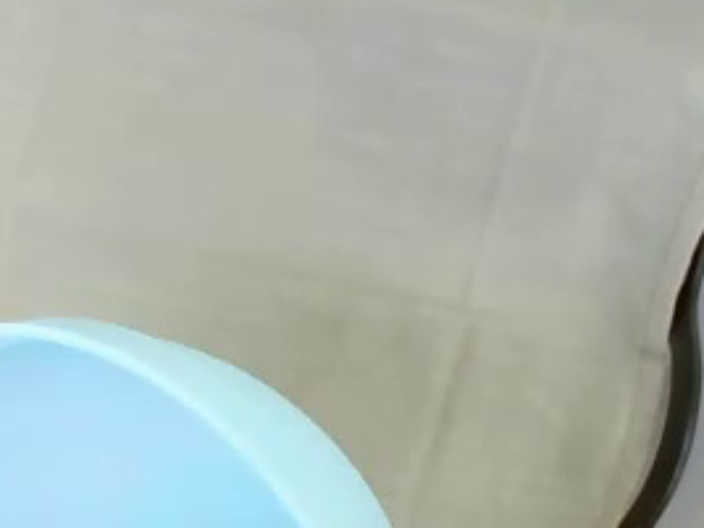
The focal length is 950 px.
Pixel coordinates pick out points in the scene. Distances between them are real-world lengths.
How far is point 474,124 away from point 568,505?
6.26 inches

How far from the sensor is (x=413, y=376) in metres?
0.387

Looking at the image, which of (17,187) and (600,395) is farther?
(17,187)

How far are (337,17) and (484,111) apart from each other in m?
0.074

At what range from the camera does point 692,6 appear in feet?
1.251

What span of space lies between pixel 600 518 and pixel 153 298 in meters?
0.209

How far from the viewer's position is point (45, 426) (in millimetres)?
160

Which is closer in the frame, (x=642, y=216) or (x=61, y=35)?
(x=642, y=216)

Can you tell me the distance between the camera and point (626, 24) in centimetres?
38.4

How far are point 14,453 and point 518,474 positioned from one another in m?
0.255

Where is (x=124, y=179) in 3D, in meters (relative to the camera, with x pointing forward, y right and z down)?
(0.412, -0.100, -0.038)

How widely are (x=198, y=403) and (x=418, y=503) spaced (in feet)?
0.912

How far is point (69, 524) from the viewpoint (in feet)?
0.546

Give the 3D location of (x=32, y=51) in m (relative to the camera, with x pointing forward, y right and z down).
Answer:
(0.417, -0.146, -0.099)

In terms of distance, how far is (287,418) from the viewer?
134mm

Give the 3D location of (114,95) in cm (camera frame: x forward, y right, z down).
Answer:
(41.2, -10.5, -7.5)

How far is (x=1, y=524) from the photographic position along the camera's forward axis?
166mm

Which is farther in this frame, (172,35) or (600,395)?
(172,35)

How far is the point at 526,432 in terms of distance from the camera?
37.7 cm

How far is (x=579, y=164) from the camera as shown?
37.5 centimetres

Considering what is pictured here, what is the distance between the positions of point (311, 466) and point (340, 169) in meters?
0.277
